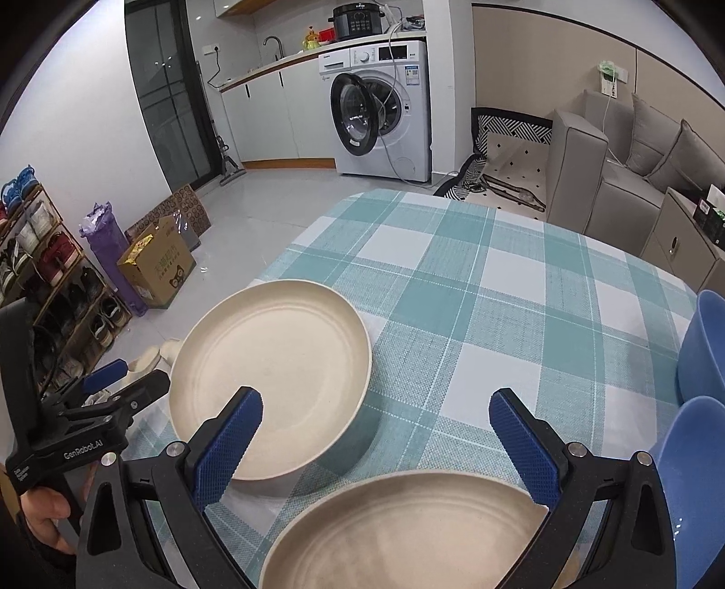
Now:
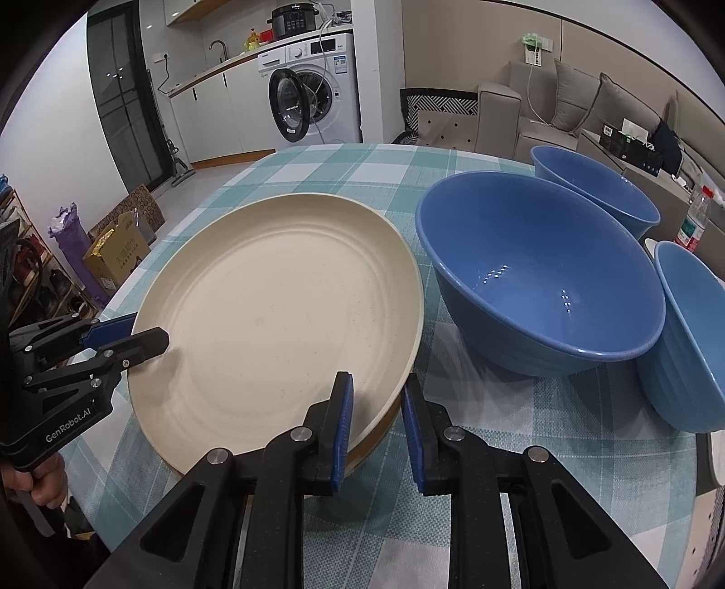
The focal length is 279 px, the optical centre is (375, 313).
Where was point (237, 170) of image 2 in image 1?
[290, 178]
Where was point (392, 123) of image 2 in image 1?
[463, 146]
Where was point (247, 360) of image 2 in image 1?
out of view
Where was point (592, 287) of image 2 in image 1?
out of view
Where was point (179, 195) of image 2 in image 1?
[227, 196]
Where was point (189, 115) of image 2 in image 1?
[241, 113]
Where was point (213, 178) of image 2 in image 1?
[265, 182]
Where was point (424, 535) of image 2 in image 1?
out of view
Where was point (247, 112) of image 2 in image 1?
[305, 116]
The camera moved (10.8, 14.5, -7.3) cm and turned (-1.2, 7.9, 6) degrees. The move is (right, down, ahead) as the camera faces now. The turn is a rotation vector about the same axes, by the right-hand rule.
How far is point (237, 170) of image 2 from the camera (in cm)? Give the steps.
In image 1: (290, 178)
Lens distortion: too large to triangulate
Depth ≈ 172.3 cm
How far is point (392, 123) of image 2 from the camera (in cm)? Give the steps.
In image 1: (463, 146)
Lens distortion: too large to triangulate
Depth ≈ 142.3 cm
